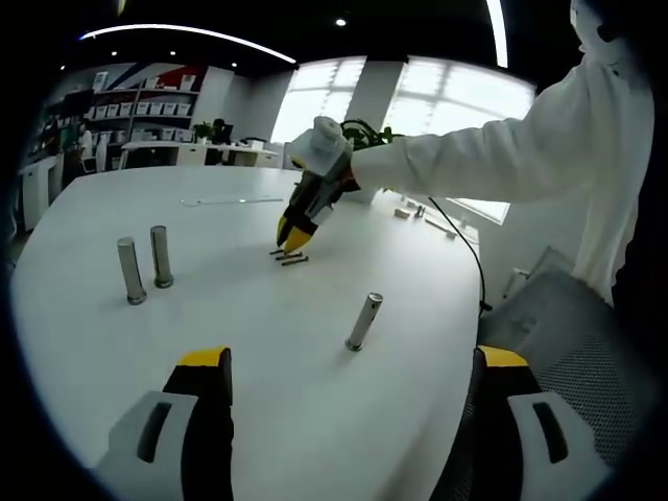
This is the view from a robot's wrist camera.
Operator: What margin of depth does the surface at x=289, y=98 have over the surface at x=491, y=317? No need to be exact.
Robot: 310 cm
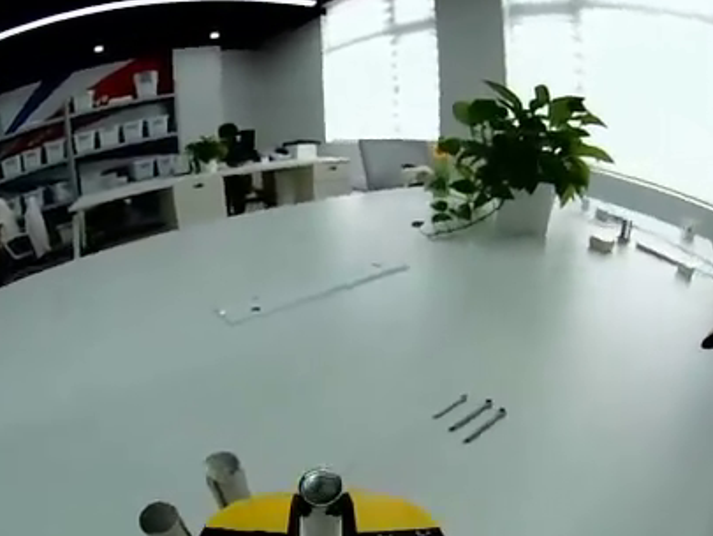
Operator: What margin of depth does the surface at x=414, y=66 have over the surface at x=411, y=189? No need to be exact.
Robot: 167 cm
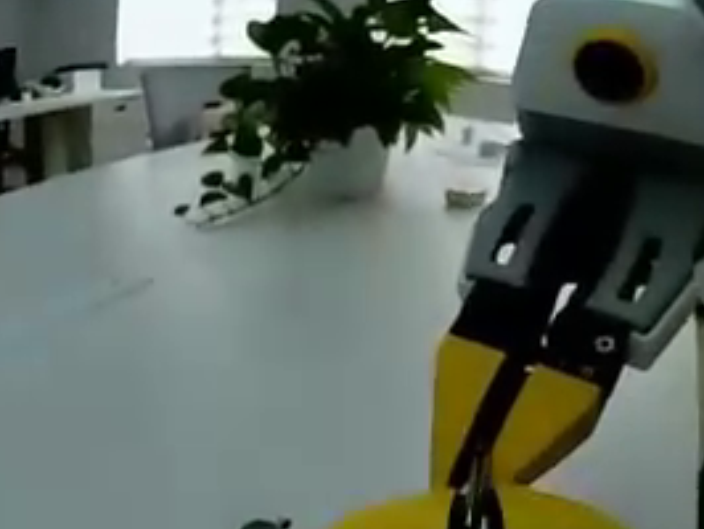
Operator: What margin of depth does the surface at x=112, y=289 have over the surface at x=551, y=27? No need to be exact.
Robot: 45 cm
